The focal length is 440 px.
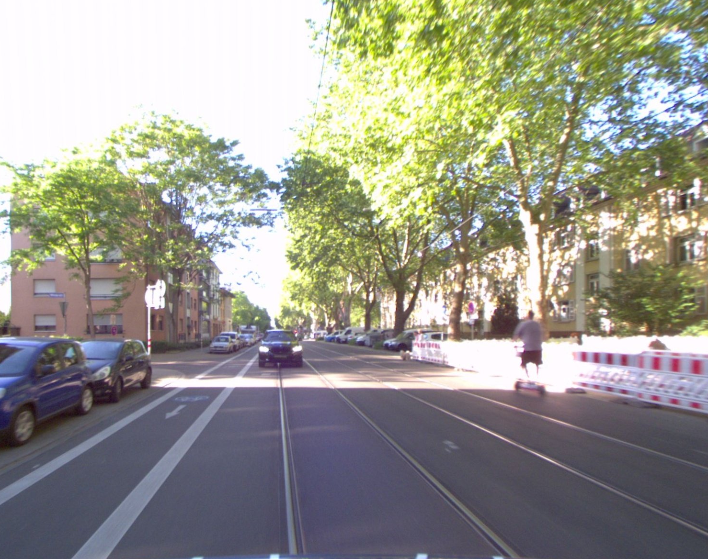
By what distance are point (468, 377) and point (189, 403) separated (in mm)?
10539

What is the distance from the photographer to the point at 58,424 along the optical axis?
707cm

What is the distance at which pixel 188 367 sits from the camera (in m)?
19.8

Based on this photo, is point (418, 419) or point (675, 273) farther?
point (675, 273)

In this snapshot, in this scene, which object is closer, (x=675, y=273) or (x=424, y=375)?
(x=424, y=375)

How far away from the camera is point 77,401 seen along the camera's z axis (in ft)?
23.3

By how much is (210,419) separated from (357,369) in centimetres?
1192

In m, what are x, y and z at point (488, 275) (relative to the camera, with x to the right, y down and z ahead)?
(13.60, 0.00, 50.56)

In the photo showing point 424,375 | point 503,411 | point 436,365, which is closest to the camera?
point 503,411

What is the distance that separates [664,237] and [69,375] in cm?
3265

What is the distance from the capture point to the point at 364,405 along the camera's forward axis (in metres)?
9.86

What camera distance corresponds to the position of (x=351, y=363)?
22.9 m

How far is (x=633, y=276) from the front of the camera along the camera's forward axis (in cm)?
2636

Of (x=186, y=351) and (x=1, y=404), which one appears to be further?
(x=186, y=351)

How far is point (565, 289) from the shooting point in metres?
38.4

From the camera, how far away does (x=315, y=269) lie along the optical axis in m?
51.8

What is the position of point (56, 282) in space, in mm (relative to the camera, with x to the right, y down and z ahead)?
(-23897, 38, 31453)

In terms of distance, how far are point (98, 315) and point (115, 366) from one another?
2225cm

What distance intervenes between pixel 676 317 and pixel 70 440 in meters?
28.2

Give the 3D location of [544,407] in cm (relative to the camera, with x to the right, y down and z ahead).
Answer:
(402, 287, 1018)

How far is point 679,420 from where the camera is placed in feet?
30.2

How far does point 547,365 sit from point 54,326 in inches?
1400

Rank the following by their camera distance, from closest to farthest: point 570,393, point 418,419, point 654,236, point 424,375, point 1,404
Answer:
point 1,404 → point 418,419 → point 570,393 → point 424,375 → point 654,236
